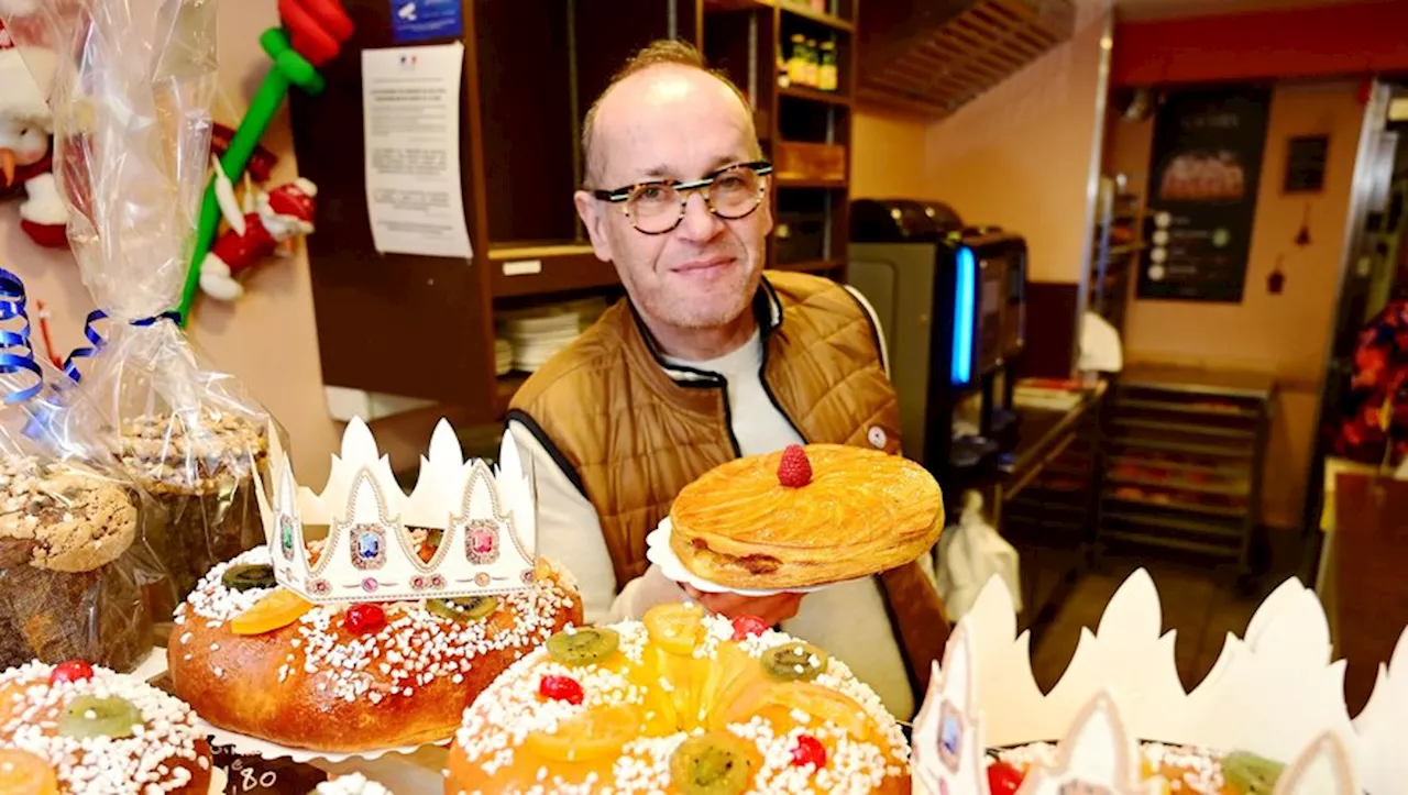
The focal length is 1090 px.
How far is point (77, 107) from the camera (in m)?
0.78
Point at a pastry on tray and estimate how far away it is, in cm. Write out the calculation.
Location: (678, 714)
Endpoints: (466, 714), (893, 718)
Span in the image = √((893 − 466)² + (718 − 714)²) = 427 px
Actual span ≈ 22.7 cm
Distance = focal length × actual span / span in the image = 1090 × 22.7 / 427 = 57.9 cm
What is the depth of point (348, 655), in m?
0.67
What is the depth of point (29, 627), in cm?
69.3
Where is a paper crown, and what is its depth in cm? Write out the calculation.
Location: (395, 522)
Endpoints: (265, 525), (536, 522)
Span in the image = √((536 − 265)² + (525 − 522)²) = 271 px
Actual span ≈ 16.1 cm
Distance = focal length × actual span / span in the image = 1090 × 16.1 / 271 = 64.8 cm
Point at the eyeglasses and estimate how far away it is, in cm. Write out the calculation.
Location: (677, 196)
Endpoints: (592, 195), (766, 183)
Span in the image = √((766 − 592)² + (195 − 183)²) = 174 px
Actual span ≈ 16.7 cm
Distance = focal length × actual span / span in the image = 1090 × 16.7 / 174 = 104.6 cm
